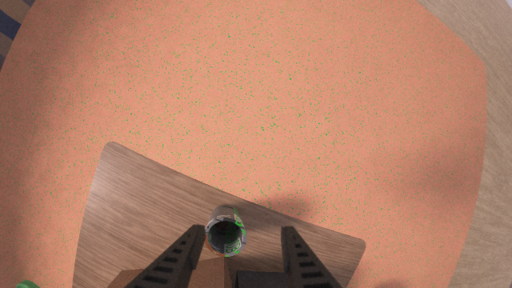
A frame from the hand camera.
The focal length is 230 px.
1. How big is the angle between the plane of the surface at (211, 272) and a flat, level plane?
90 degrees
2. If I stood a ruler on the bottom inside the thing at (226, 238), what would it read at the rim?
6.3 cm
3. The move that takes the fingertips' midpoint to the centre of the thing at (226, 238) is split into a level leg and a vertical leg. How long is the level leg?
3.5 cm
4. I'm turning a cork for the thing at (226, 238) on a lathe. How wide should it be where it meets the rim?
3.2 cm
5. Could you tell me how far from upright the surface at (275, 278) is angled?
0 degrees
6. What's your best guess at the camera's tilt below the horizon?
82 degrees
